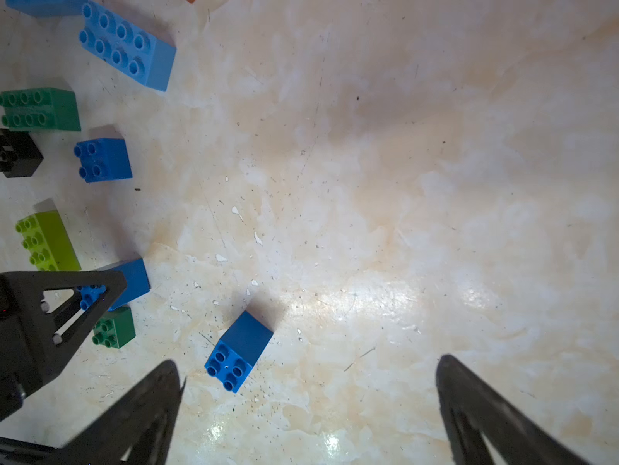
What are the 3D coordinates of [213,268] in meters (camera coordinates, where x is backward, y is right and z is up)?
(-0.229, -0.084, -0.029)

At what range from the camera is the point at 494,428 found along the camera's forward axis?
6.9cm

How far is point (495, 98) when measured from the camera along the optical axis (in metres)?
0.147

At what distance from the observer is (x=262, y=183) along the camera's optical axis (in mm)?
197

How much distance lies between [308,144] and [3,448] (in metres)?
0.672

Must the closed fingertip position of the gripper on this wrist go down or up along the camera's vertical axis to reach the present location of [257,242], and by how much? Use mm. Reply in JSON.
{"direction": "up", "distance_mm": 40}

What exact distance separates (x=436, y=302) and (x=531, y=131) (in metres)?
0.111

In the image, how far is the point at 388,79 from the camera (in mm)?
158

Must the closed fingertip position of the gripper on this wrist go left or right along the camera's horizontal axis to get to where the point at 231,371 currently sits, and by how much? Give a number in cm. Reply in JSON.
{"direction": "left", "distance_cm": 5.8}

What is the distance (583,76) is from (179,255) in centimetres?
29.6

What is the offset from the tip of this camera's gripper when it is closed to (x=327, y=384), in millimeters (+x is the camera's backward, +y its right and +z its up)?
(-128, 15, -72)

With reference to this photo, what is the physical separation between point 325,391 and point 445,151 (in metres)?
0.199

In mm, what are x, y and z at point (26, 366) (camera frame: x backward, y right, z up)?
(-153, -165, -73)

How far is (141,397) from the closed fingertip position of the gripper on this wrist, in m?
0.053

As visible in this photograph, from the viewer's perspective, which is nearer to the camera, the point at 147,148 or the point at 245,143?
the point at 245,143

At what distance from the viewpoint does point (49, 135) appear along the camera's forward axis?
0.808ft

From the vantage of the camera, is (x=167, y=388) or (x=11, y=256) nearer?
(x=167, y=388)

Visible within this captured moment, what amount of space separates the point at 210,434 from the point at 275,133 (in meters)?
0.294

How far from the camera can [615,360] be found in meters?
0.162

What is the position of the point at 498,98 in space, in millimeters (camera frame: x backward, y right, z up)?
(-146, 107, 71)

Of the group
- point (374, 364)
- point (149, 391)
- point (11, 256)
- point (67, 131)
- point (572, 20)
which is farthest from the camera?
point (11, 256)

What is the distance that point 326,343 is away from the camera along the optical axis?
21.5cm

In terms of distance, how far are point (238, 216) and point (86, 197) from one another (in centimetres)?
16.8

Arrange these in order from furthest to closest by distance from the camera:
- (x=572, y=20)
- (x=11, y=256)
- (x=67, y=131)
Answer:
(x=11, y=256), (x=67, y=131), (x=572, y=20)

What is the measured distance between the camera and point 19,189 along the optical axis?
27.6 centimetres

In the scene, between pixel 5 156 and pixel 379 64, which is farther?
pixel 5 156

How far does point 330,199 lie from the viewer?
186mm
